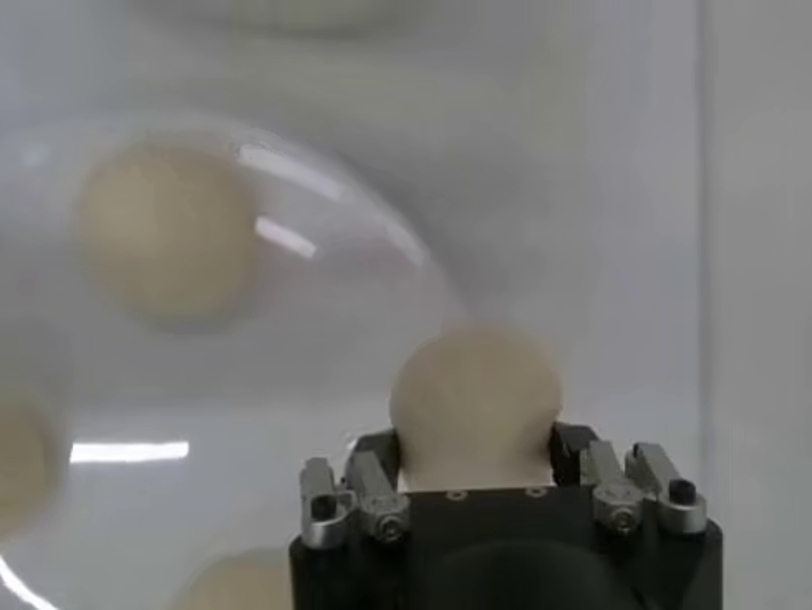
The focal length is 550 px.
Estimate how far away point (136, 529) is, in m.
0.271
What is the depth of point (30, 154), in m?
0.249
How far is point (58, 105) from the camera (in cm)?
26.8
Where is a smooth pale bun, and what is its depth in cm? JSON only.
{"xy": [166, 203], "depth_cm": 27.2}
